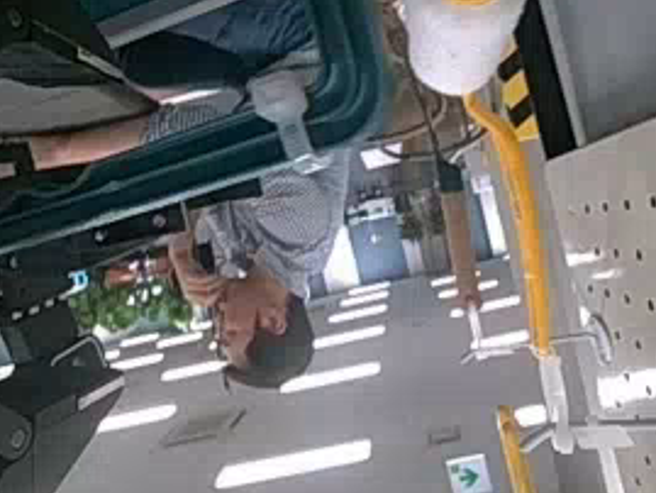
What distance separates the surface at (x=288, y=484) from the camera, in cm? 346.9
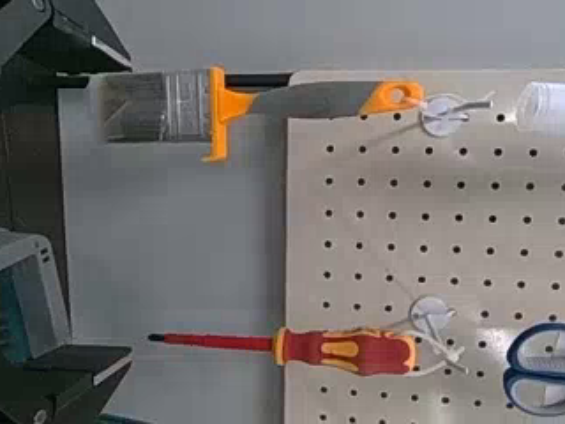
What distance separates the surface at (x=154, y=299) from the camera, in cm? 43.1
